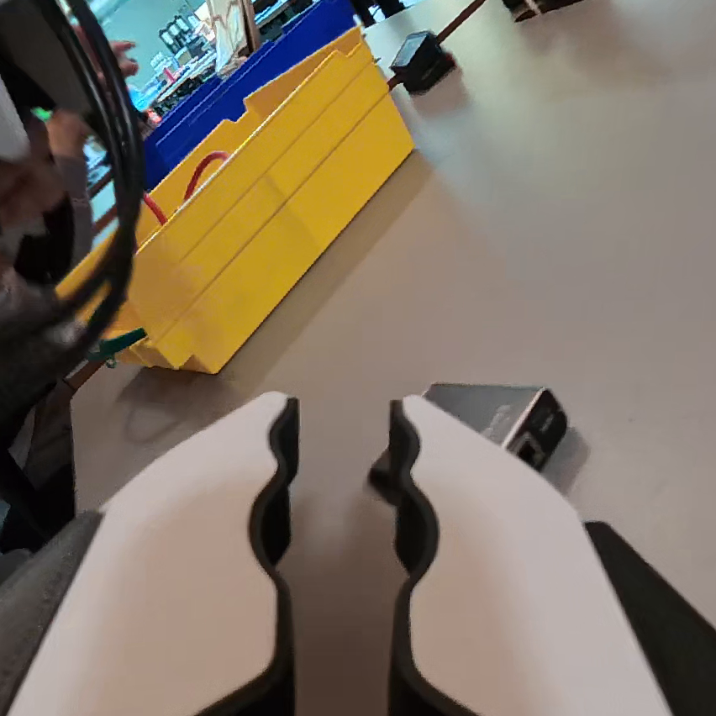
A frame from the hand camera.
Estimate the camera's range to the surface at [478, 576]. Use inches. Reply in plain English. Close to 3.3 inches.
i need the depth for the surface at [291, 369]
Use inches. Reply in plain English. Maybe 17.1 inches.
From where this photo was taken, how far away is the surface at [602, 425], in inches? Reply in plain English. Estimated at 9.3 inches.
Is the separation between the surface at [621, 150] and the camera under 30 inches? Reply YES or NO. YES
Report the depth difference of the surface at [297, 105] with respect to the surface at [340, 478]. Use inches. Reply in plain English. Approximately 8.5 inches.
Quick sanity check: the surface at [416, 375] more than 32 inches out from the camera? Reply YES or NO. NO
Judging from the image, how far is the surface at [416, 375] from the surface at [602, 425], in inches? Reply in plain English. Close to 4.5 inches.
